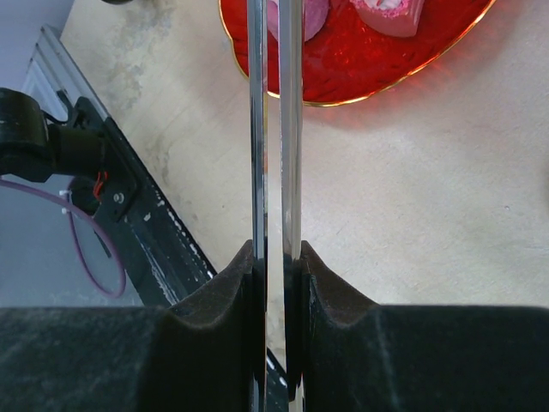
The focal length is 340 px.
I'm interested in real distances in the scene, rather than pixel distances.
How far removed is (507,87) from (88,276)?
1.711 feet

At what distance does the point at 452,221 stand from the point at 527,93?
92 mm

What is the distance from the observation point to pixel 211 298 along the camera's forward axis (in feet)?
0.273

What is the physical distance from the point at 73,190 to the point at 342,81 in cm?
43.5

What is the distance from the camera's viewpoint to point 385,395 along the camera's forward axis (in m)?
0.031

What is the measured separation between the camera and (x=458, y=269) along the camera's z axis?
231mm

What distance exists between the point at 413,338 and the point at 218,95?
358 mm

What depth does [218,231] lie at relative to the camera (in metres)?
0.353

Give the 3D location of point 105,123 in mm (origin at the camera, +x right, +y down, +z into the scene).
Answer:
(-241, -121, 463)

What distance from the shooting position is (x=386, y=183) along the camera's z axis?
258 mm

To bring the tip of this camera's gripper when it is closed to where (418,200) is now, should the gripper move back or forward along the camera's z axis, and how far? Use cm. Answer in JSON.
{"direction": "forward", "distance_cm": 9.6}

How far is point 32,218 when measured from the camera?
0.578m

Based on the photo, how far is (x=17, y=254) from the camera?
0.609 meters

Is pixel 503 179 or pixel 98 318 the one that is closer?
pixel 98 318

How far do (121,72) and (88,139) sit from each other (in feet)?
0.342

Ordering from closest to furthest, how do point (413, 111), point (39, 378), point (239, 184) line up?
1. point (39, 378)
2. point (413, 111)
3. point (239, 184)

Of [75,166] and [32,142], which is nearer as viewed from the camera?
[32,142]

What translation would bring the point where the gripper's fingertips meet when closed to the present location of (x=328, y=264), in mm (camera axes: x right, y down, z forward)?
(42, 30, 135)

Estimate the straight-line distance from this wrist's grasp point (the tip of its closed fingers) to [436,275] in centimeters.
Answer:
14.6

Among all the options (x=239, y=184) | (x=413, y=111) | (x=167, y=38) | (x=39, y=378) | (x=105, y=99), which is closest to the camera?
(x=39, y=378)

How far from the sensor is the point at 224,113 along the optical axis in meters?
0.350

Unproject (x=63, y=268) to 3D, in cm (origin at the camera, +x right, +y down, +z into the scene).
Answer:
(-33.2, 8.9, 51.2)

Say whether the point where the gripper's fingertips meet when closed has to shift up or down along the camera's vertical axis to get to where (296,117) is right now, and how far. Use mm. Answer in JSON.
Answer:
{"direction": "up", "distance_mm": 41}

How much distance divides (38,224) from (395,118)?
1.950 feet

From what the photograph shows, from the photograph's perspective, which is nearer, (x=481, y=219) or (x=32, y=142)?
(x=481, y=219)

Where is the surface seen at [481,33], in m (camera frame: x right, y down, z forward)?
(0.136, -0.120, 0.224)

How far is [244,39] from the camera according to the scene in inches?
11.62
